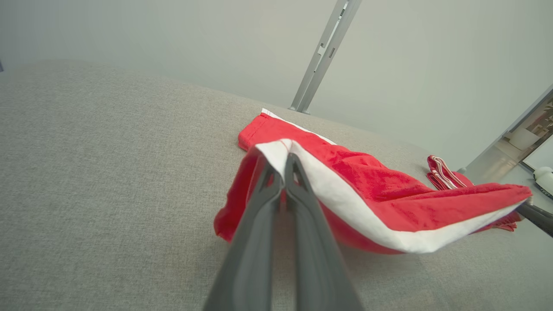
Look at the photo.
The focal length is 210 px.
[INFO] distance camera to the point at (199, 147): 29 cm.
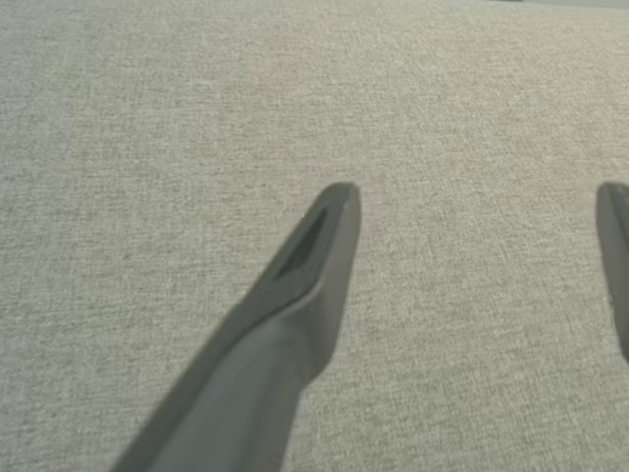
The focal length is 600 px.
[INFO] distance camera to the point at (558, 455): 17 cm.
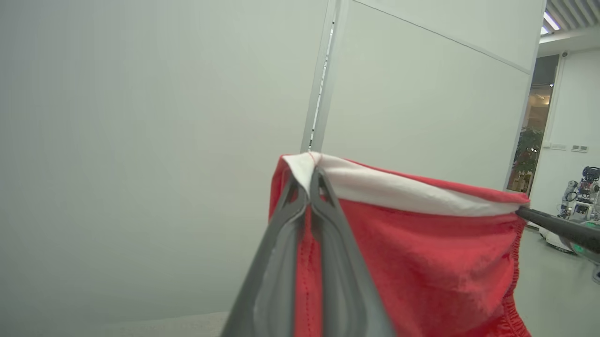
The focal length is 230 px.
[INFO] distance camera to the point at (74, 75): 51 cm.
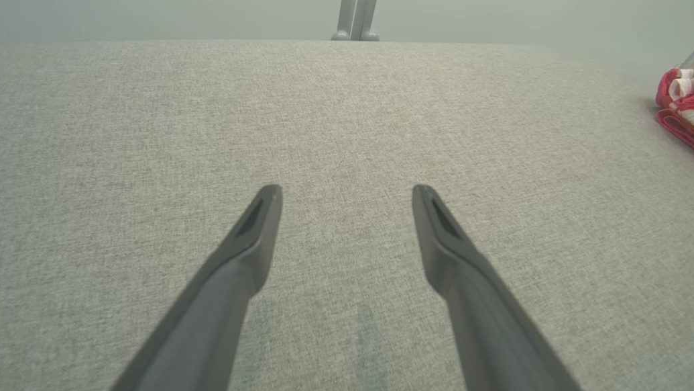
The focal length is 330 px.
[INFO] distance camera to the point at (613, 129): 31 cm.
